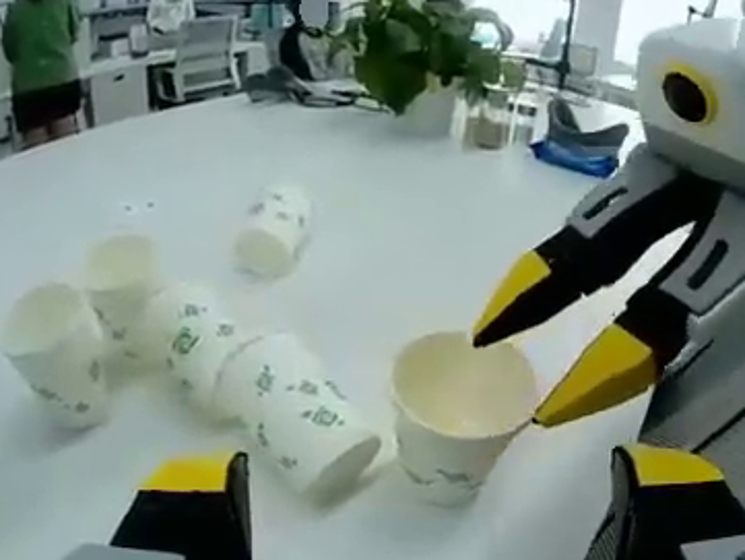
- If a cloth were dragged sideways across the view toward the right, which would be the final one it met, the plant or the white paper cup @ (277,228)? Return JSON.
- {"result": "the plant"}
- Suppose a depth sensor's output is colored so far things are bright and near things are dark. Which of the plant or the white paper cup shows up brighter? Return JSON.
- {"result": "the plant"}
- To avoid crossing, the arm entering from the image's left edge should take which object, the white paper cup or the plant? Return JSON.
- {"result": "the white paper cup"}
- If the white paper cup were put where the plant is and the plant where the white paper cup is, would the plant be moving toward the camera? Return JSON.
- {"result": "yes"}
